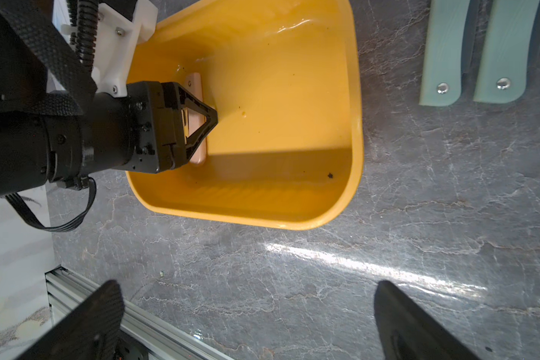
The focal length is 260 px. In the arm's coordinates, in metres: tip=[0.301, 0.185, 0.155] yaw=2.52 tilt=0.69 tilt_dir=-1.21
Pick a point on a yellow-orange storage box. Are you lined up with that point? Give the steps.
Yellow-orange storage box: at (355, 86)
Where the gripper would land, going straight down: (319, 224)
Gap right in the picture ~ 0.018 m
Gap up in the picture ~ 0.078 m
Picture right, in the arm's axes = (cos(yaw), sin(yaw)) = (cos(2.52), sin(2.52)) = (-0.813, 0.582)
Picture up, in the arm's axes = (-sin(yaw), cos(yaw)) = (-0.582, -0.813)
Move = gap right * picture right + gap up * picture up = 0.018 * (-0.813, 0.582) + 0.078 * (-0.582, -0.813) = (-0.060, -0.053) m
Goal = tip + move = (0.301, 0.185) + (-0.060, -0.053) = (0.241, 0.132) m
Length of the move = sqrt((-0.060)**2 + (-0.053)**2) = 0.080 m
Lined up (within 0.02 m)? 0.080 >= 0.02, so no
